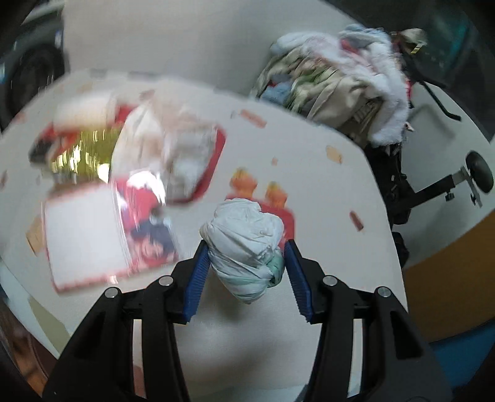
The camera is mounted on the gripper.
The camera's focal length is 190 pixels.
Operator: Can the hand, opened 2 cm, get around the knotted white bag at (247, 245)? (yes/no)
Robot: No
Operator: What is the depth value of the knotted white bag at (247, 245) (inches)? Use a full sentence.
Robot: The z-distance from the camera to the knotted white bag at (247, 245) is 3.8 in.
